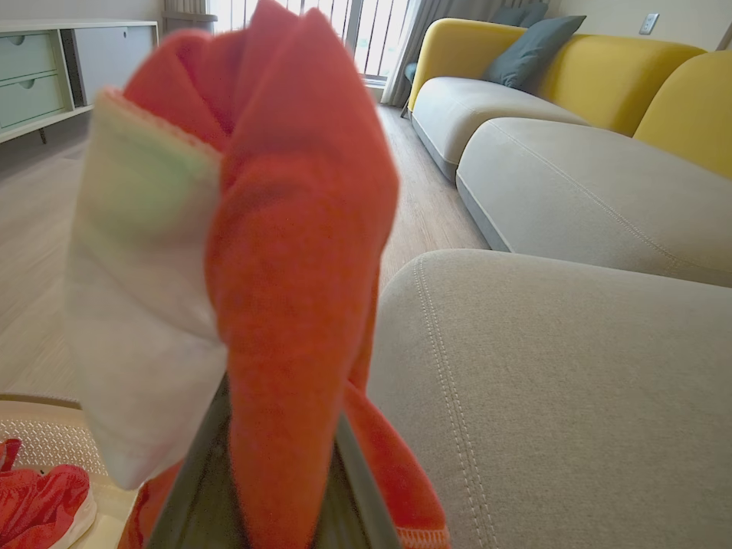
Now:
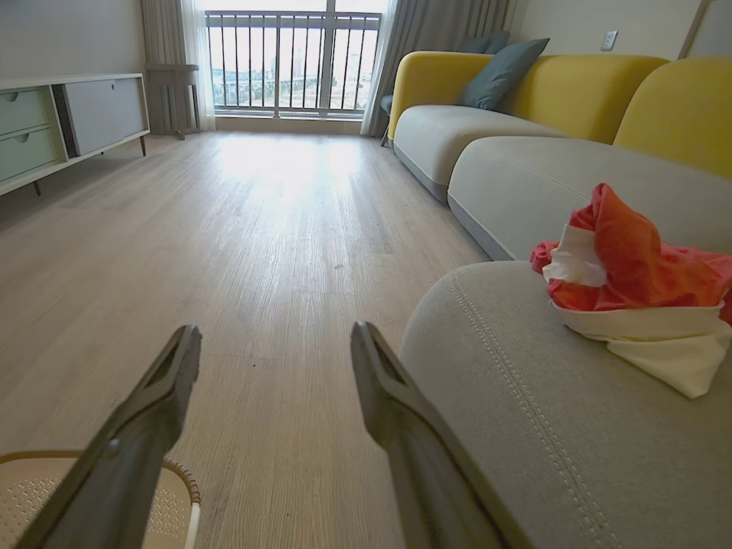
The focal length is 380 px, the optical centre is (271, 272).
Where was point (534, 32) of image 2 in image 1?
[572, 7]
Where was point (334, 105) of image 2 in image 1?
[357, 69]
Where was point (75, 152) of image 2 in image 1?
[82, 102]
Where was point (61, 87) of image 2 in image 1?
[70, 31]
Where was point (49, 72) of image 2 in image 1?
[59, 15]
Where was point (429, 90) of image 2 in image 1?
[455, 61]
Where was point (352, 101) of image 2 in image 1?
[376, 66]
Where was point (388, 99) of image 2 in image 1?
[412, 67]
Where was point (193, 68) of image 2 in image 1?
[212, 19]
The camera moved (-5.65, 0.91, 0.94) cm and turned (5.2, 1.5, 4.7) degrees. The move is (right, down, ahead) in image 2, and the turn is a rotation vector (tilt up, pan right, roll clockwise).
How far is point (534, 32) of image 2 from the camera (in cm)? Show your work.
In image 1: (572, 7)
Lens distortion: too large to triangulate
Depth ≈ 258.2 cm
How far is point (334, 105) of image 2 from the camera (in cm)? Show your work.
In image 1: (357, 69)
Lens distortion: small
Corrected for the turn = (357, 69) rotated by (-5.2, -1.5, -4.7) degrees = (328, 107)
Parallax in x = 328 - 334 = -6 px, too small to triangulate
Depth ≈ 382.5 cm
